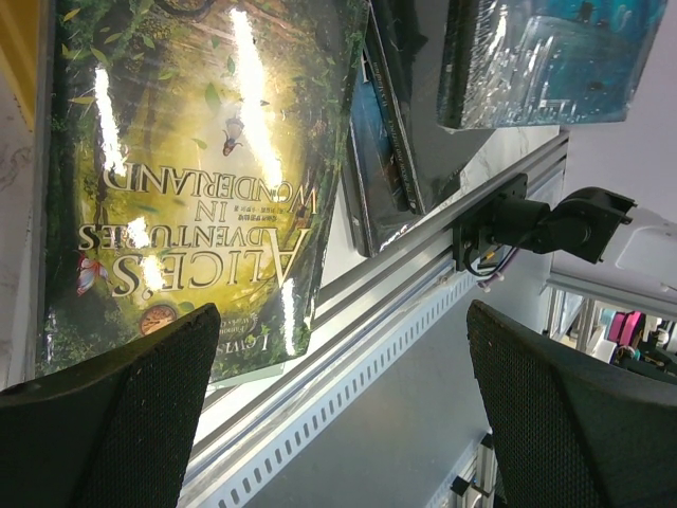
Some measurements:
Query: Which sits further from the lens, point column 426, row 233 or point column 355, row 122?
Result: point column 426, row 233
Query: Estimate the distance between the camera and point column 292, row 395. Measure in mm. A rough figure will do.
Result: approximately 343mm
Query: camera to point column 139, row 100 distance pls
Measure in mm. A rough figure will do.
Result: approximately 156mm
Query: Point column 537, row 386 closer than 40mm to the lens?
Result: no
Query: Work out how far point column 61, row 189 is from the camera's viewpoint. Measure in mm. A rough figure will do.
Result: approximately 145mm
Query: Point column 407, row 312 — depth, in mm? A rough figure will do.
Result: approximately 449mm
